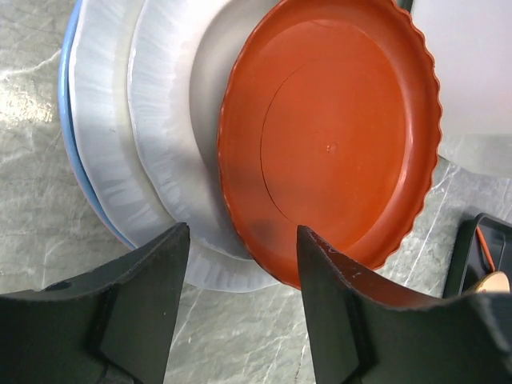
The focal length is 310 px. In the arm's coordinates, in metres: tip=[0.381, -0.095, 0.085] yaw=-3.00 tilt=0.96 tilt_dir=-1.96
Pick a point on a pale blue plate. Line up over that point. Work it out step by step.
Pale blue plate: pixel (68, 120)
Where the gripper would land: (234, 228)
Error right in the image: about -0.068 m
Error up in the image: about 0.048 m
Image right, in the arm's axes = (cos(yaw), sin(yaw)) = (cos(-3.00), sin(-3.00)) = (-0.990, -0.141)
Image up, in the arm's axes = (-sin(yaw), cos(yaw)) = (0.141, -0.990)
Move = error right * image right + error up * image up = -0.068 * (-0.990, -0.141) + 0.048 * (0.141, -0.990) = (0.074, -0.038) m
Target = tip + move = (0.381, -0.095) + (0.074, -0.038) = (0.455, -0.133) m
Length of the move = sqrt(0.074^2 + (-0.038)^2) = 0.083 m
Lined up to begin with (within 0.02 m)? 0.083 >= 0.02, so no
